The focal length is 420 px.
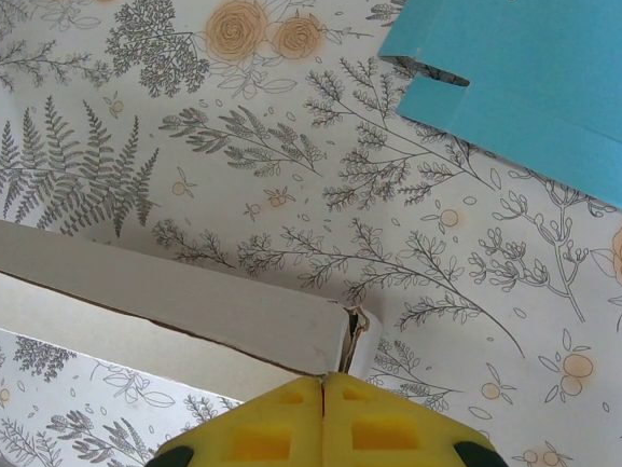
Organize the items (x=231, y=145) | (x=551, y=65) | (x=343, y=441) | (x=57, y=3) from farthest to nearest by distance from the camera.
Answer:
(x=57, y=3)
(x=231, y=145)
(x=551, y=65)
(x=343, y=441)

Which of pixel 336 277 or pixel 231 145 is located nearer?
pixel 336 277

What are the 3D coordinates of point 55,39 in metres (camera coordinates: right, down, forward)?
(-0.179, -0.136, 0.294)

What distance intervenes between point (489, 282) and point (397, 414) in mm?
161

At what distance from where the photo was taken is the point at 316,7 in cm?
25.0

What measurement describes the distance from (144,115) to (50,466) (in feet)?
0.75

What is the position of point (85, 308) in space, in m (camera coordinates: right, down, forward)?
(-0.067, 0.022, 0.125)

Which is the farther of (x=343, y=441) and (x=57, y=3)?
(x=57, y=3)

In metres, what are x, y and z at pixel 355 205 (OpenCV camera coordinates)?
(0.024, -0.015, 0.233)

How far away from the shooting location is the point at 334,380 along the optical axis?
8.7 centimetres

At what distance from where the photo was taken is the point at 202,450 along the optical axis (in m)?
0.06

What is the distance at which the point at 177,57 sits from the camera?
0.27 metres

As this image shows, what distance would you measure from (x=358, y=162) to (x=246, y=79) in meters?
0.09

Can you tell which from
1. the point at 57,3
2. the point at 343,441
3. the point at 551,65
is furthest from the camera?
the point at 57,3

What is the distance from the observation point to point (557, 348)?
202mm

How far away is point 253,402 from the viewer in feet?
0.25

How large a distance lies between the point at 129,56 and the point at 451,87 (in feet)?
0.68

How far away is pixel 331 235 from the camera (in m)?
0.23

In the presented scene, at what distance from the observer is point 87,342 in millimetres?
127

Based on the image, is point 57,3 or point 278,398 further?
point 57,3

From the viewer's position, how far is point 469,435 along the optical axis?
0.214 ft

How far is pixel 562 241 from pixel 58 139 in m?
0.31

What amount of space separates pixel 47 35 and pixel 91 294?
0.854ft
